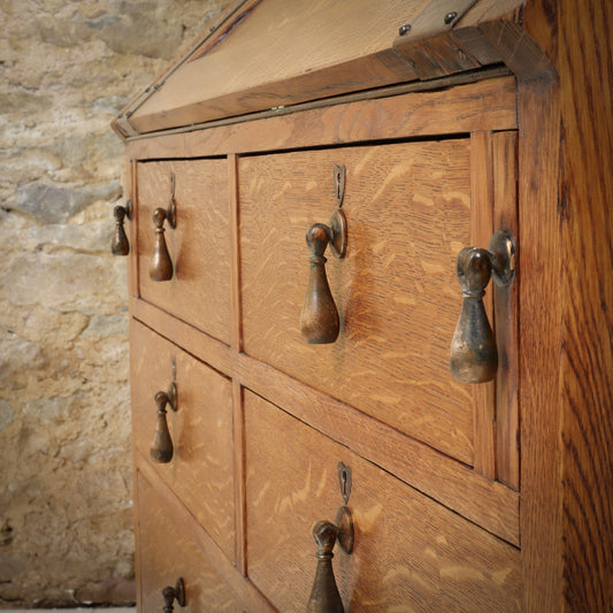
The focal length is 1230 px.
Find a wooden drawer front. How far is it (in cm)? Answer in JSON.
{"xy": [368, 280], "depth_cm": 68.6}
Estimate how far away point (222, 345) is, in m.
0.92
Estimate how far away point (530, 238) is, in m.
0.56
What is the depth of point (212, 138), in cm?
91.1
